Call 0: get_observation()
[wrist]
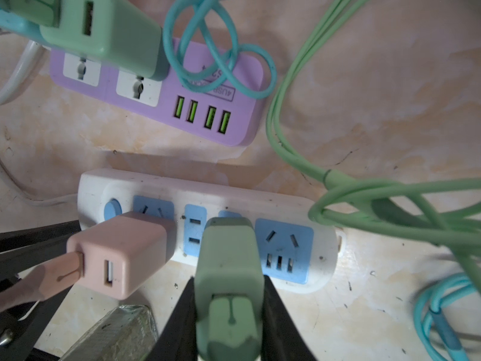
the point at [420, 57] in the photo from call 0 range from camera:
11.9 cm.
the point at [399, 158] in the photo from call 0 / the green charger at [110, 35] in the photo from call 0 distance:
16.6 cm.
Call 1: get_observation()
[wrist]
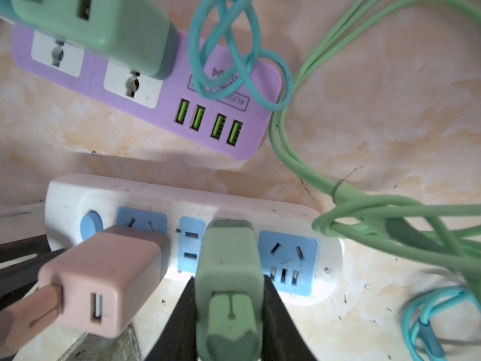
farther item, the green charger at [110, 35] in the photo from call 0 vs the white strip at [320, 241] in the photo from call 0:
The white strip.
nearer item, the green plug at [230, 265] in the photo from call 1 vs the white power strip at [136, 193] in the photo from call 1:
The green plug.
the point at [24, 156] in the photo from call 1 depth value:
15.5 cm.
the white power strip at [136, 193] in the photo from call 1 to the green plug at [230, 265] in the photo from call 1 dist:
8.0 cm.
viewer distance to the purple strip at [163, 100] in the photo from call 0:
12.4 cm.
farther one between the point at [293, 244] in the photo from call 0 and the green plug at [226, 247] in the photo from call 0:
The point at [293, 244] in the photo from call 0.
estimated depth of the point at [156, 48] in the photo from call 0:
10.3 cm.
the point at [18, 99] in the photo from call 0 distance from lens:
19.0 cm.
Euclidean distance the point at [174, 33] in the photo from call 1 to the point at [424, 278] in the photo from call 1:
20.7 cm.
